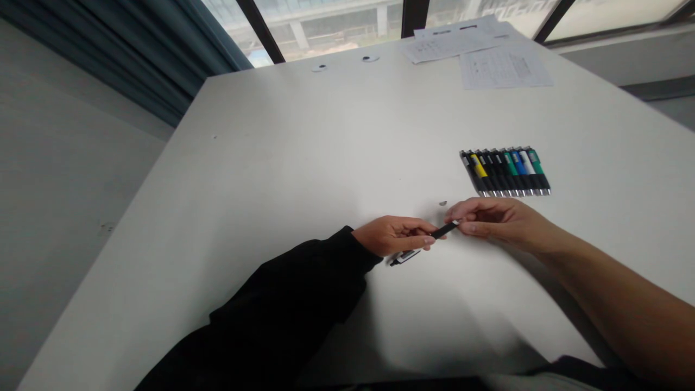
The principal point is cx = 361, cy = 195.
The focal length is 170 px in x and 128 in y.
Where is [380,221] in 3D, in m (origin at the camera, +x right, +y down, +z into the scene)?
(0.027, 0.050, 0.245)

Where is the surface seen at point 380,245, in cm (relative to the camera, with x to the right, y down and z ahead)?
(2.5, 8.6, 22.0)

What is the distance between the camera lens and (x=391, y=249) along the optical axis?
21.9 cm

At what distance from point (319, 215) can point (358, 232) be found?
0.125 meters

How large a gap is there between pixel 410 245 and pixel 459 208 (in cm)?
9.2

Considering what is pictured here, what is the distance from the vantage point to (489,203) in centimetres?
22.2

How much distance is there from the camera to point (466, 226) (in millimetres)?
205

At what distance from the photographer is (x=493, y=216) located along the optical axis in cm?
24.0

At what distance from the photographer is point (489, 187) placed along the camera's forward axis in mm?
314

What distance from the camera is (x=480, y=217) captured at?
0.251 metres

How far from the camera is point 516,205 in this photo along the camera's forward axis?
0.699 ft

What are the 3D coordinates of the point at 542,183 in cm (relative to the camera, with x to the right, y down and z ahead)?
(32.6, -2.8, 30.5)

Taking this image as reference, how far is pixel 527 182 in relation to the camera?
1.017ft

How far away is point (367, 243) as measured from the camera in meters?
0.225
